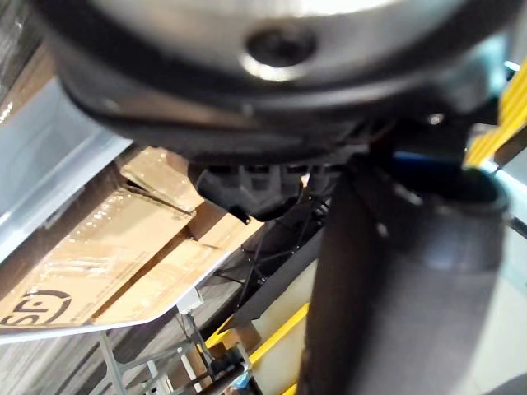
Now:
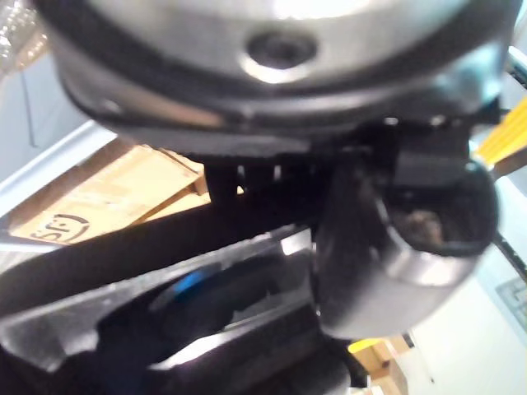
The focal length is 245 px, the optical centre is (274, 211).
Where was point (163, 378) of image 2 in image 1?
out of view
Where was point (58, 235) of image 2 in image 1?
[35, 318]
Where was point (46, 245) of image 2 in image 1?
[22, 333]
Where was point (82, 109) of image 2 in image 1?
on the gripper
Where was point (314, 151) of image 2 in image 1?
on the gripper
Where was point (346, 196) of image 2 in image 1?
moved
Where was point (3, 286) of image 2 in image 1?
out of view
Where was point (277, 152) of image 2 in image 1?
on the gripper
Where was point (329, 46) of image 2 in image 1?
moved
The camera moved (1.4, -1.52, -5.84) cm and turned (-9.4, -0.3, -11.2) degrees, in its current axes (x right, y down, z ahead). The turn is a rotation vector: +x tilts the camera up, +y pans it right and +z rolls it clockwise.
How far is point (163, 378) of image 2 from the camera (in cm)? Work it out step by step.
Match in image 1: out of view, so can't triangulate
Depth by eye ≈ 9.9 cm
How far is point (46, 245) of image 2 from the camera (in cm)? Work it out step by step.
Match in image 1: (22, 333)
Lens distortion: too large to triangulate
Depth by eye ≈ 41.2 cm
